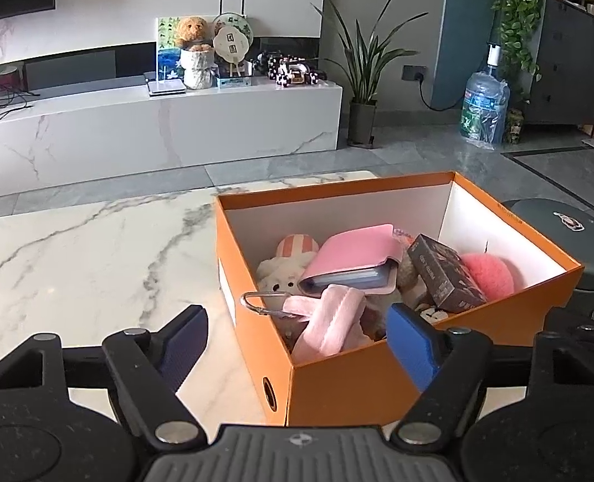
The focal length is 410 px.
I need to know which is nearer the camera, the white TV bench at <104, 138> or point <291, 96>. Answer: the white TV bench at <104, 138>
Does the marble table at <21, 265> or point <404, 88> sit farther from the camera? Answer: point <404, 88>
Which lies at a shorter distance from the camera: point <269, 209> or the pink wallet? Answer: the pink wallet
